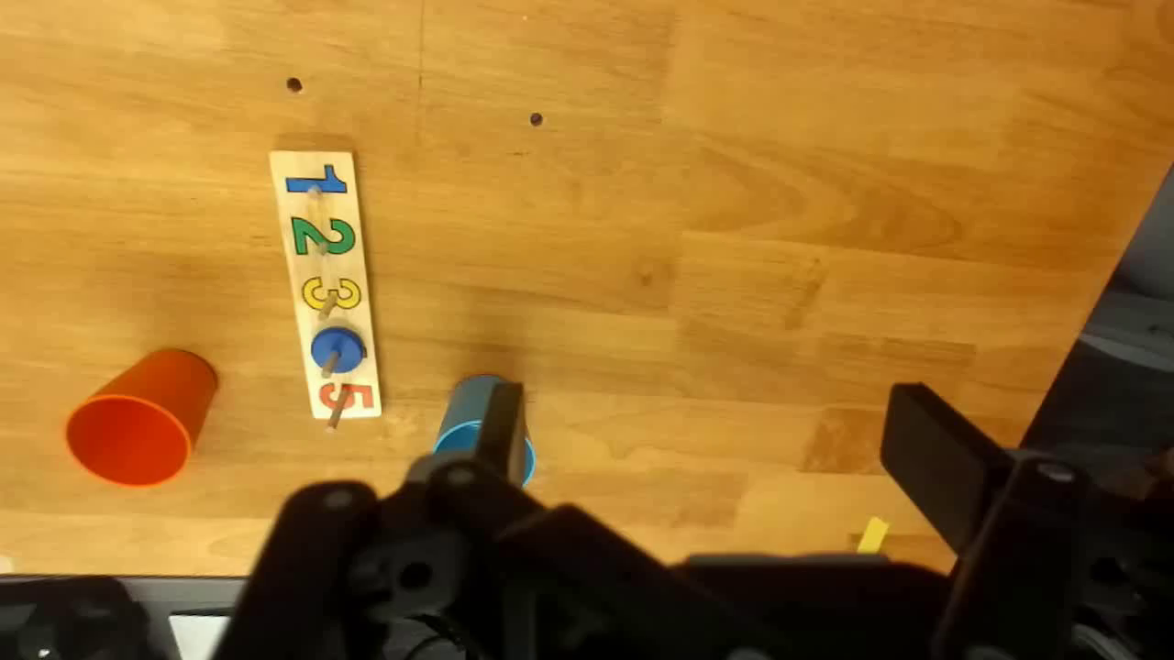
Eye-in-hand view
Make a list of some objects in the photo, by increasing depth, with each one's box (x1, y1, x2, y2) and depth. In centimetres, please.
wooden number peg board: [271, 151, 382, 426]; 48.1 cm
blue cup: [434, 375, 537, 486]; 49.6 cm
orange cup: [66, 349, 217, 487]; 50.1 cm
blue ring: [311, 326, 365, 373]; 51.7 cm
yellow tape piece: [857, 516, 890, 554]; 70.2 cm

